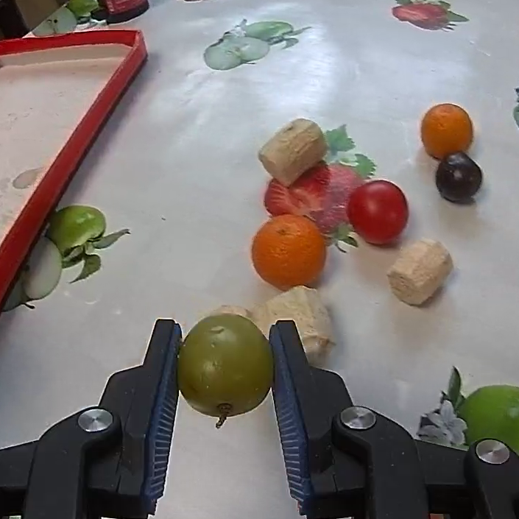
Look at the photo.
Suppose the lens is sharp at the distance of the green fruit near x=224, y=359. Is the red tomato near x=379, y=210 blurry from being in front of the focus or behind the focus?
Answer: behind the focus
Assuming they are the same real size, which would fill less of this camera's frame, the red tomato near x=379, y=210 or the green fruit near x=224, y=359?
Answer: the red tomato
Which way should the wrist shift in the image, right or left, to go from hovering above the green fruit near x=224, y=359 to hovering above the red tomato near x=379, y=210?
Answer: right
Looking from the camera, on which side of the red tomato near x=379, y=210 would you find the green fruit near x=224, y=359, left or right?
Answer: left
